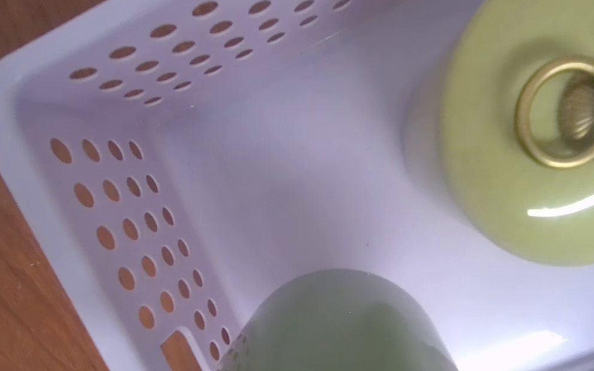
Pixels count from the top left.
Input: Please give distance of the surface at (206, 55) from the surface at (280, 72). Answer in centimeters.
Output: 4.1
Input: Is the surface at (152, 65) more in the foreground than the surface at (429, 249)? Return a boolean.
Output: true
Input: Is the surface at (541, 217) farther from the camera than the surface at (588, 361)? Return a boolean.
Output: false
